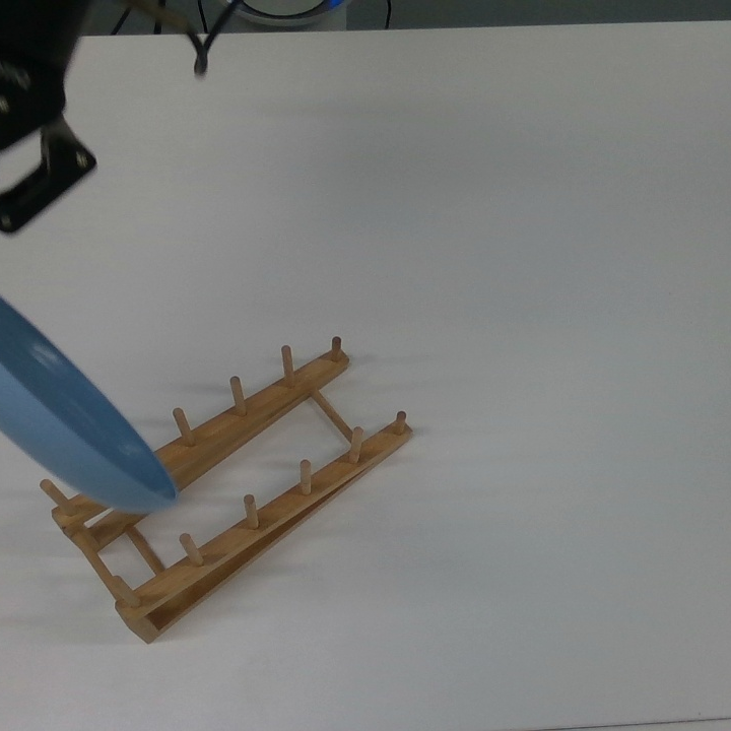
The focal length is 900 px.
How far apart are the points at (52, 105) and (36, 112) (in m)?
0.008
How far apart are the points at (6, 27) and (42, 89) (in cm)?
4.3
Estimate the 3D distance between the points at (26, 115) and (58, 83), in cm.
2.1
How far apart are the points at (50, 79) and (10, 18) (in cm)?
4.3
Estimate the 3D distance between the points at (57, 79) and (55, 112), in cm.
1.5
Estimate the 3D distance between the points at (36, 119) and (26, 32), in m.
0.049
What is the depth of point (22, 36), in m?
0.383
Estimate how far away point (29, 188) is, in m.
0.434
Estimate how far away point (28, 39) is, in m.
0.385
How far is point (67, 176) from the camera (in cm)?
43.9
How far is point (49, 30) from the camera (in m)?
0.391
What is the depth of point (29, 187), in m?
0.434
